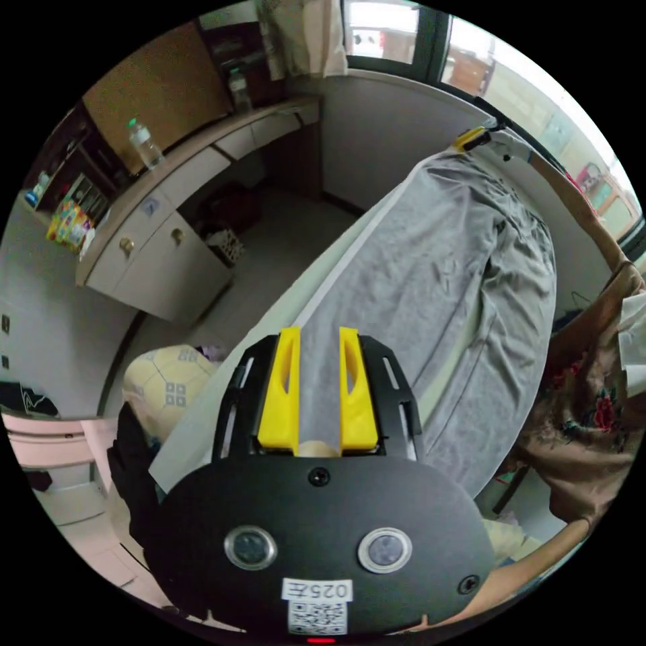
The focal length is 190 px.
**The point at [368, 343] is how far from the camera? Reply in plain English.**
Approximately 0.102 m.

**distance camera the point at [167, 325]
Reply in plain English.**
Its depth is about 0.956 m.

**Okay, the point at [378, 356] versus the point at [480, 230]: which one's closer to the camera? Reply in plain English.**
The point at [378, 356], it seems.

